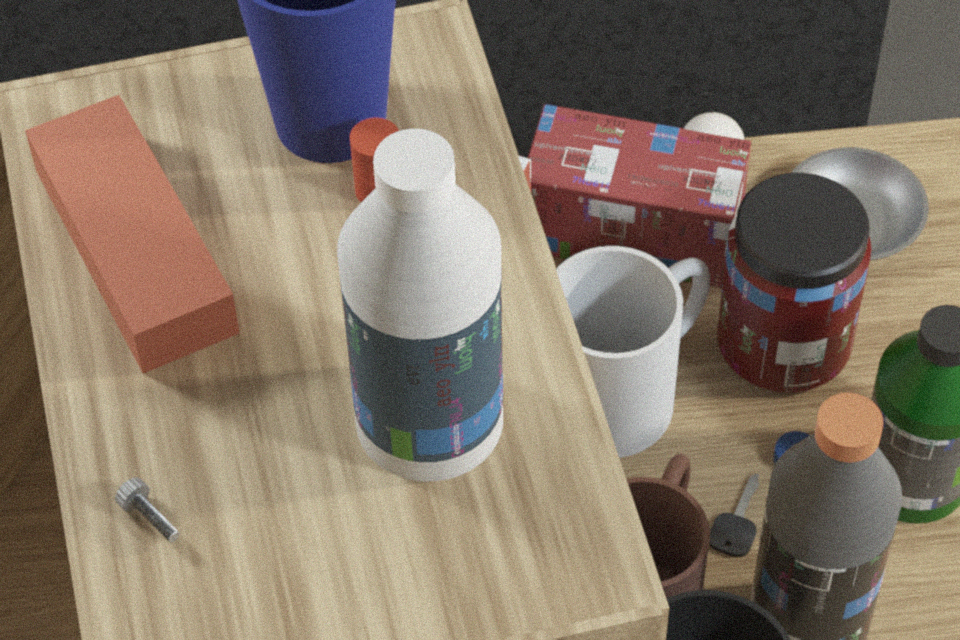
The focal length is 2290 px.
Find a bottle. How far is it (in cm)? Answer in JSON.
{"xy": [829, 526], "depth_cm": 108.3}
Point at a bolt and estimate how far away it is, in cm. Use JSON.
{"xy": [138, 500], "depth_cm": 95.9}
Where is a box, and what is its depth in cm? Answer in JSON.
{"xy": [636, 187], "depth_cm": 131.7}
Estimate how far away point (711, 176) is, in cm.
132.1
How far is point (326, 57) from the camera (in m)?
1.01
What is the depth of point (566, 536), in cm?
95.7
